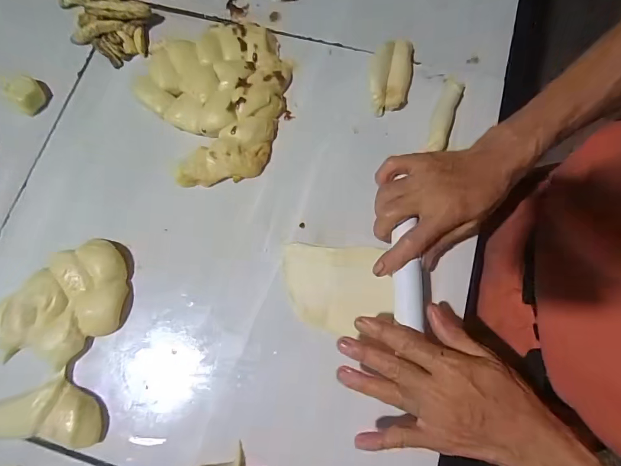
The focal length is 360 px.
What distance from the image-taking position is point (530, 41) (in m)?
0.59

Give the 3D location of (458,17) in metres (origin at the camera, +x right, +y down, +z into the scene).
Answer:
(0.226, -0.328, 0.545)

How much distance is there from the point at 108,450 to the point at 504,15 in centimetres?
74.4

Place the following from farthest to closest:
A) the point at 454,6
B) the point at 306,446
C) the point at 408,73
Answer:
the point at 454,6, the point at 408,73, the point at 306,446

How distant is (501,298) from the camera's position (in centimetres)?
38.0

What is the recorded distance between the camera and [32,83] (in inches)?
16.61

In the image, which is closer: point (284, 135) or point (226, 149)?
point (226, 149)

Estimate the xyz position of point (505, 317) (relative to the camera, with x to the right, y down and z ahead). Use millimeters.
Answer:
(206, 90, 379)

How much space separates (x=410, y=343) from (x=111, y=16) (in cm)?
50.0

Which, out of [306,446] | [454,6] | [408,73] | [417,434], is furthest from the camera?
[454,6]

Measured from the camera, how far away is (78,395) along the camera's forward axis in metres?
0.34

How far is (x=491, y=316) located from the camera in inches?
15.41

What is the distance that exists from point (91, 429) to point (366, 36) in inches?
24.02

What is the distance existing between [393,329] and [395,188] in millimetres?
126

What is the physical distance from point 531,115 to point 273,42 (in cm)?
29.4

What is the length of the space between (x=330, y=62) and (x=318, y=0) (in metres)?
0.14

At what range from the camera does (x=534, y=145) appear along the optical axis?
31.2 cm

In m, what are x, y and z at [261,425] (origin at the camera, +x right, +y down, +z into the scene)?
(-0.051, 0.198, 0.368)

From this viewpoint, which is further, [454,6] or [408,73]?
[454,6]

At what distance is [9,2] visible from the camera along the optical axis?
492 mm

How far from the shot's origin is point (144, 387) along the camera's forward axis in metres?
0.35

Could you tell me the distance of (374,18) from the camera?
0.54 meters
